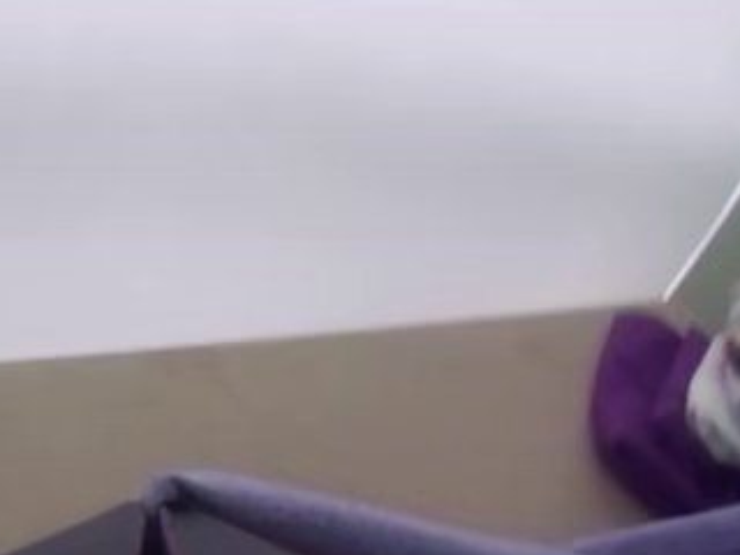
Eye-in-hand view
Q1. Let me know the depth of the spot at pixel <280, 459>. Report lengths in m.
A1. 0.450 m

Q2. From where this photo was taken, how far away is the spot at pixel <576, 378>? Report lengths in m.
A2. 0.657 m

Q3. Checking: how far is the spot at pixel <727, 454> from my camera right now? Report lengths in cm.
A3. 53.2 cm

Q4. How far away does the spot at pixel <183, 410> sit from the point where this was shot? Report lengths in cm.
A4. 44.6 cm

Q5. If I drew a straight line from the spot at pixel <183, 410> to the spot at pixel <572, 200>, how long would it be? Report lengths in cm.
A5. 54.3 cm

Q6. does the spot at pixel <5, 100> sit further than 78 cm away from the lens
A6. no

